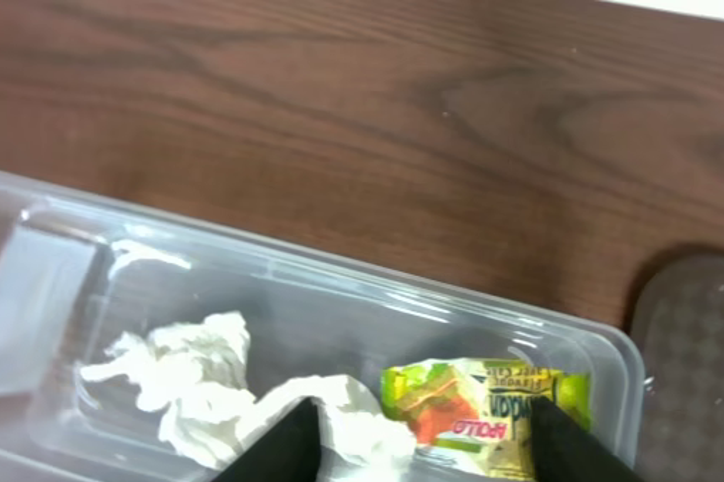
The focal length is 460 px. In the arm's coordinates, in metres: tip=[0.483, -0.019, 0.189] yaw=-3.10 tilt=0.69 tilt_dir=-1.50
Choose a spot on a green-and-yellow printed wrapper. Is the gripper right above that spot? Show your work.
Green-and-yellow printed wrapper: pixel (477, 407)
Where the gripper would land: (424, 386)
Offset right in the image ≈ 0.027 m
Offset up in the image ≈ -0.009 m
Image right, in the arm's axes = (cos(yaw), sin(yaw)) = (cos(-3.10), sin(-3.10)) = (-0.999, -0.042)
Image up, in the arm's axes = (-sin(yaw), cos(yaw)) = (0.042, -0.999)
Move = offset right * image right + offset up * image up = 0.027 * (-0.999, -0.042) + (-0.009) * (0.042, -0.999) = (-0.027, 0.008) m
Target = tip + move = (0.483, -0.019) + (-0.027, 0.008) = (0.456, -0.011) m
Length of the move = sqrt((-0.027)^2 + 0.008^2) = 0.028 m
Lined up (within 0.02 m)? 0.028 >= 0.02, so no
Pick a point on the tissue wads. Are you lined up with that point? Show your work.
Tissue wads: pixel (195, 384)
Where the gripper would land: (424, 386)
Offset right in the image ≈ -0.121 m
Offset up in the image ≈ 0.000 m
Image right, in the arm's axes = (cos(yaw), sin(yaw)) = (cos(-3.10), sin(-3.10)) = (-0.999, -0.042)
Image up, in the arm's axes = (-sin(yaw), cos(yaw)) = (0.042, -0.999)
Move = offset right * image right + offset up * image up = -0.121 * (-0.999, -0.042) + 0.000 * (0.042, -0.999) = (0.121, 0.005) m
Target = tip + move = (0.483, -0.019) + (0.121, 0.005) = (0.604, -0.014) m
Length of the move = sqrt(0.121^2 + 0.005^2) = 0.121 m
Lined up (within 0.02 m)? 0.121 >= 0.02, so no
